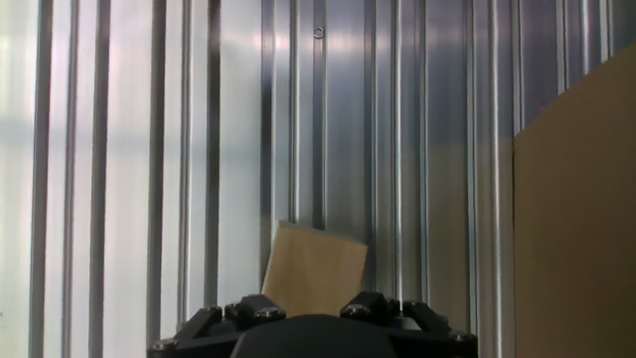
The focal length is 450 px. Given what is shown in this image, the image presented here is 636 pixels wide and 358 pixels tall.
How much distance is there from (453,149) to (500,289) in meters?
0.115

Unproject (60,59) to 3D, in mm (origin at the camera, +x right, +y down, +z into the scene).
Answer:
(-190, -85, 329)

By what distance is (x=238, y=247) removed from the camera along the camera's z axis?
33.6 cm

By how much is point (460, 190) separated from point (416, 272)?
0.073 m

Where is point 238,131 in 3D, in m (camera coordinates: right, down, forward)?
(-0.063, -0.033, 0.340)

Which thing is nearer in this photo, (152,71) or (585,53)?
(152,71)

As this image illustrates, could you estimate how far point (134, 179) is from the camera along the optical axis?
0.331 meters

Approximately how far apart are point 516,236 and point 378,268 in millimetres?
109

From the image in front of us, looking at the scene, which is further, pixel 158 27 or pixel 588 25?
pixel 588 25

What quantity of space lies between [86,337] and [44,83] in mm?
186

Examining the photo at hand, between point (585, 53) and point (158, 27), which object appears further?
point (585, 53)

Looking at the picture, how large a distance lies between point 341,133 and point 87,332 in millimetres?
234

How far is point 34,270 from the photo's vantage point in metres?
0.321

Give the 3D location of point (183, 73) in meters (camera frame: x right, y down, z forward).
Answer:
(-0.103, -0.076, 0.338)

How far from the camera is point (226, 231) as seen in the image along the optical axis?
0.336 m

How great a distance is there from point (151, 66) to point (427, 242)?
248 mm

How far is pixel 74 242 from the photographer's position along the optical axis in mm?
326

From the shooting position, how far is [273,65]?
344 millimetres

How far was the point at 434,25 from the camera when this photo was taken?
1.174 ft

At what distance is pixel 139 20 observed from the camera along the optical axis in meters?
0.336

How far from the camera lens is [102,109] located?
33.1 cm
